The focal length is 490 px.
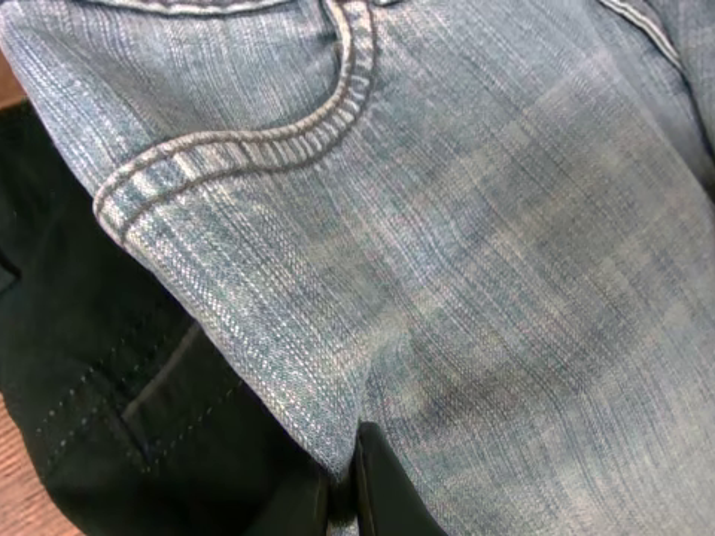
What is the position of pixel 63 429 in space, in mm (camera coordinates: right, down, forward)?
(-77, 42, 124)

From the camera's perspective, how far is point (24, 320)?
13.0 cm

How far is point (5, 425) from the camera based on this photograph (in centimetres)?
14.3

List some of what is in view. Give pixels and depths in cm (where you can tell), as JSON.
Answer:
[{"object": "black garment", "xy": [55, 343], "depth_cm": 12.9}, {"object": "light blue faded denim shorts", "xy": [504, 224]}]

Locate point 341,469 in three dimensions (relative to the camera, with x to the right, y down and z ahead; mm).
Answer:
(-3, 33, 78)

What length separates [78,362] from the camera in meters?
0.128

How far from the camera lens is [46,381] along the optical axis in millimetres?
127

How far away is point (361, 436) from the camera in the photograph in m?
0.082

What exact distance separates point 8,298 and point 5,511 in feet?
0.207

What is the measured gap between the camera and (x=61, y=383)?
0.126 metres

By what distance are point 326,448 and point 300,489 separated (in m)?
0.014

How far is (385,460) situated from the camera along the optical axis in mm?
74

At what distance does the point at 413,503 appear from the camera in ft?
0.202
